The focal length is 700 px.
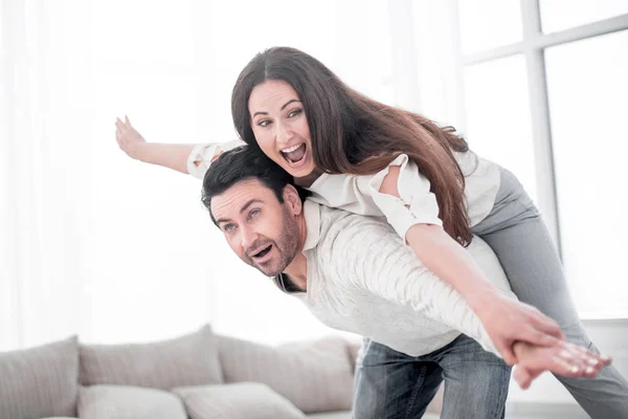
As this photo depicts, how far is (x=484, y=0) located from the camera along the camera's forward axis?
378cm

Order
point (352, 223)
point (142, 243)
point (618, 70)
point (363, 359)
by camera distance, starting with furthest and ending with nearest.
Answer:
1. point (142, 243)
2. point (618, 70)
3. point (363, 359)
4. point (352, 223)

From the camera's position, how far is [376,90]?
166 inches

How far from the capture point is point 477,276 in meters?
1.21

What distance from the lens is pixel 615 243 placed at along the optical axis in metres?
3.43

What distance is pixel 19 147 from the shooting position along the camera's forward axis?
3.61 metres

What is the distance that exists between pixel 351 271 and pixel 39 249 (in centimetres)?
263

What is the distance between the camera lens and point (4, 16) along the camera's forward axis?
3643 mm

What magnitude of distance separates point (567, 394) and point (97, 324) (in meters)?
2.47

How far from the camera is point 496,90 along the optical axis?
12.4ft

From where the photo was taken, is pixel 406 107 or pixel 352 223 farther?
pixel 406 107

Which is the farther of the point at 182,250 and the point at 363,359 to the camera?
the point at 182,250

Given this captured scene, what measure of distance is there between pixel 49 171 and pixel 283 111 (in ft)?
7.82

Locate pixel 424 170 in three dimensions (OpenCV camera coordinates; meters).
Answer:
(0.25, -0.09, 1.58)

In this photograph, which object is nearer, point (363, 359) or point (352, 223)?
point (352, 223)

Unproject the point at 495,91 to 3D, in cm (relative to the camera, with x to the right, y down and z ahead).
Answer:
(98, -63, 379)

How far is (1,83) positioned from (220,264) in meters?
1.61

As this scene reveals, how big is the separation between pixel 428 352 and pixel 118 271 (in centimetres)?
247

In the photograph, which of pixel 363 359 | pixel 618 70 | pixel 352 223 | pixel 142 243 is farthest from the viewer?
pixel 142 243

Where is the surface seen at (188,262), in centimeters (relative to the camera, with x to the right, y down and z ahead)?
(-76, 32, 425)

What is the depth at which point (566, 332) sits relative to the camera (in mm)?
1908

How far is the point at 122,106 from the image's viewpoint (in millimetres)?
4016

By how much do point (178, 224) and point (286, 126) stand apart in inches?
103
